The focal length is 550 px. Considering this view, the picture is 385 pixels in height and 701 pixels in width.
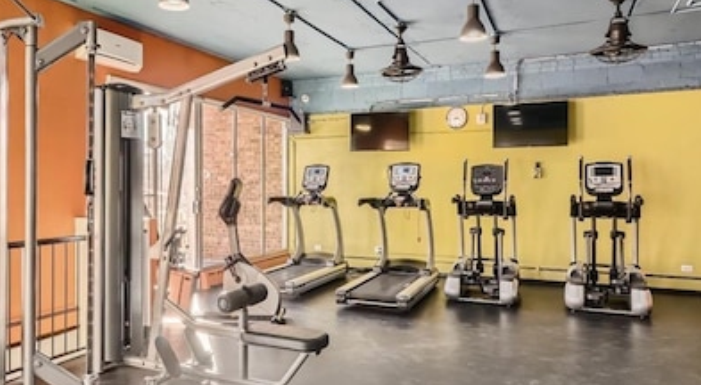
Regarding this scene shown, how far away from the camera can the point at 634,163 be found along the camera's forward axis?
7.94m

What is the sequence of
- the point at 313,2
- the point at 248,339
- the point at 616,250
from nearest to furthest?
the point at 248,339 → the point at 313,2 → the point at 616,250

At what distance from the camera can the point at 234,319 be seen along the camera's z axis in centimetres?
535

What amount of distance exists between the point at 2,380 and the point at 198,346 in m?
1.45

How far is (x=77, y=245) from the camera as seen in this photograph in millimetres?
4929

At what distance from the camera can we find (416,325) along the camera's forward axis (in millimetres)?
5703

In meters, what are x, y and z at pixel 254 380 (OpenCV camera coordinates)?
(-0.67, 1.30, 3.74)

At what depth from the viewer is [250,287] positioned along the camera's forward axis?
3.68 meters

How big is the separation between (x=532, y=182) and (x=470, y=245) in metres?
1.25

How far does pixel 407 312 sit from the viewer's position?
20.4 feet

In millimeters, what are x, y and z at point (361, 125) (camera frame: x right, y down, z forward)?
(139, -1079, 9126)

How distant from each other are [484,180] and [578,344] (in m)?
2.53

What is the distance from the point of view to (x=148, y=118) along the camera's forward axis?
406 centimetres

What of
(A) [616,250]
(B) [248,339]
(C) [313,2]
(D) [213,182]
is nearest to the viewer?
(B) [248,339]

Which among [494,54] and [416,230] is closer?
[494,54]

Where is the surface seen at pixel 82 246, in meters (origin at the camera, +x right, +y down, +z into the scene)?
(-2.56, 0.52, 5.01)

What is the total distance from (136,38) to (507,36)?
4637 mm

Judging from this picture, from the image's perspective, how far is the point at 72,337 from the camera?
4.98 metres

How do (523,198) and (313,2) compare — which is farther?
(523,198)

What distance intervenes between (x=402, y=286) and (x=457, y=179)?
2397 mm

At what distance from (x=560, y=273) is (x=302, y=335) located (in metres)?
5.73

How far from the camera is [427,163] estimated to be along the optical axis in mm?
8899

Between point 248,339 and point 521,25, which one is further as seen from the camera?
point 521,25
